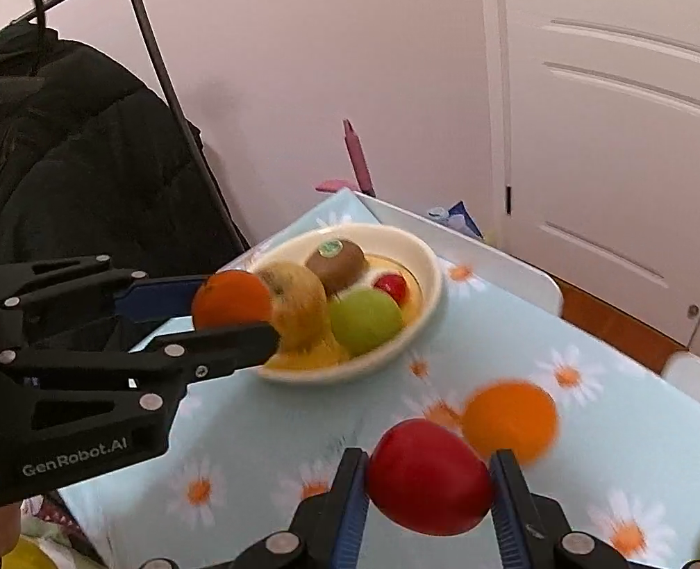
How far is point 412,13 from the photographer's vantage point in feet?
3.034

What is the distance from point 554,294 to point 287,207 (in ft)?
2.495

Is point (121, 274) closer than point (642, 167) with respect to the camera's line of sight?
Yes

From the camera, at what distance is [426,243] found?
42.3cm

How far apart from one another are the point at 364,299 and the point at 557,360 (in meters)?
0.155

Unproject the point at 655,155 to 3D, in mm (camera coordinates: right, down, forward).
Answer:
(763, -375, 865)

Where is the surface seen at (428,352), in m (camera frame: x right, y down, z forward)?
(0.062, 0.054, 0.332)

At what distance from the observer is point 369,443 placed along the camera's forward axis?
0.281 meters

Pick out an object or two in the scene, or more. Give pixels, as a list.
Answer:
- black clothes rack [143, 21]
- dark coat [78, 160]

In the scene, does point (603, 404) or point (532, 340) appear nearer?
point (603, 404)

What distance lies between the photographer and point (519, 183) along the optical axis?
132.9 centimetres

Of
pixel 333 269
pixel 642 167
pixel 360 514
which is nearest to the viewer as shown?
pixel 360 514

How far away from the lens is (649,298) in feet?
3.592

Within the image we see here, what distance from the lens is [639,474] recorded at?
0.206m

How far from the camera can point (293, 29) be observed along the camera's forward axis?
2.583ft

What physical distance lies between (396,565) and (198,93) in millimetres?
824

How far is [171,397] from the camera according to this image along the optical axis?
0.410ft

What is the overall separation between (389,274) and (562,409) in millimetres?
182
